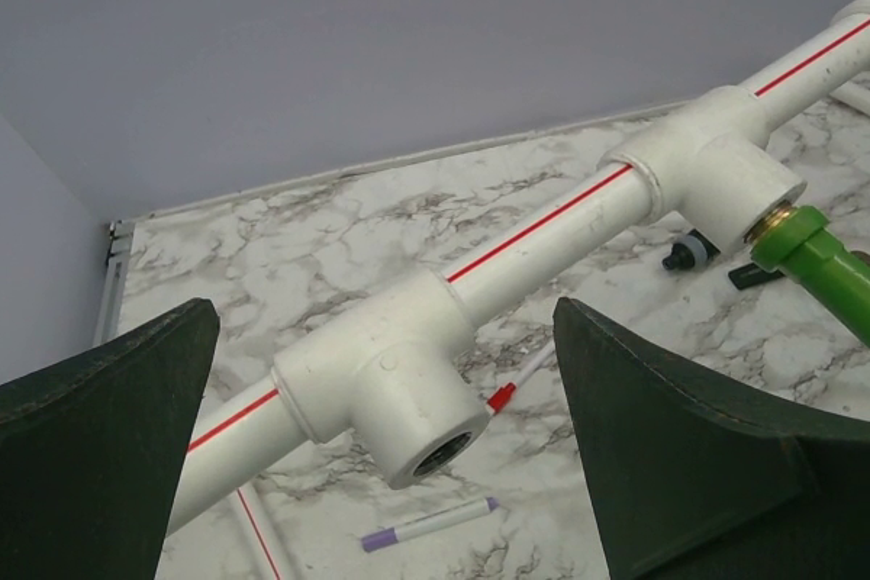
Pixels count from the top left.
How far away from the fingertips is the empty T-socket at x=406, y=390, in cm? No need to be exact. 3
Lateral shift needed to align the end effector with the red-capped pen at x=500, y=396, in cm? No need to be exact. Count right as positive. 10
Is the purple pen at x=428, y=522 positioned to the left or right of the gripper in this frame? right
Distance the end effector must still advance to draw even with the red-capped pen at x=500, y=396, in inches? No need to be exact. 6
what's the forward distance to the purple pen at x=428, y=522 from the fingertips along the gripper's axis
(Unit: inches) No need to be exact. 2
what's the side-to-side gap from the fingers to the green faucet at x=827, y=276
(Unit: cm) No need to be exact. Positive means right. 15
